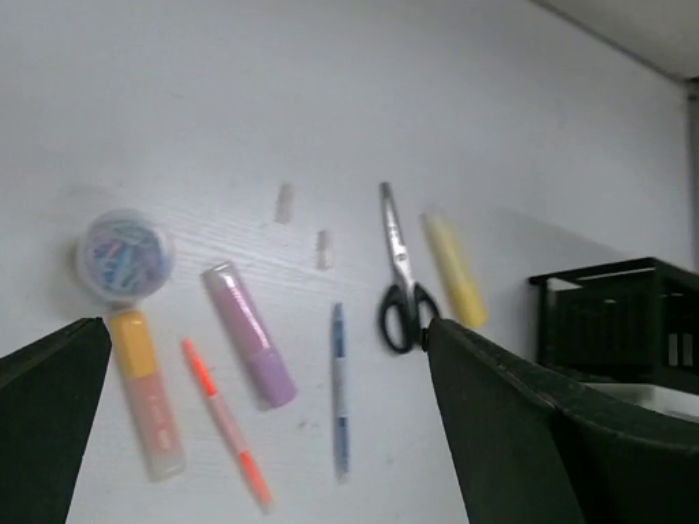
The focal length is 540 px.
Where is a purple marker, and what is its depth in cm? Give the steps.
Position in the image: (227, 291)
Opposite edges: (215, 266), (284, 404)
Apparent size = √((284 - 215)² + (404 - 266)²) = 154 px
Real size ≈ 11.7 cm
Depth = focal length × real size / apparent size = 540 × 11.7 / 154 = 41.0 cm
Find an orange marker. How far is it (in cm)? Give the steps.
Position in the image: (219, 407)
Opposite edges: (184, 339), (268, 506)
Apparent size = √((268 - 184)² + (506 - 339)²) = 187 px
Real size ≈ 14.2 cm
Depth = focal length × real size / apparent size = 540 × 14.2 / 187 = 41.0 cm
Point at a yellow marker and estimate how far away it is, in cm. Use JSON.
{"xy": [464, 298], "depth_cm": 49.8}
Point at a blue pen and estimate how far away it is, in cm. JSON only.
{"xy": [340, 400], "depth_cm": 44.1}
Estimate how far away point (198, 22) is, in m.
0.441
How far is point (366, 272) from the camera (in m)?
0.474
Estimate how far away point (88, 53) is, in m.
0.397
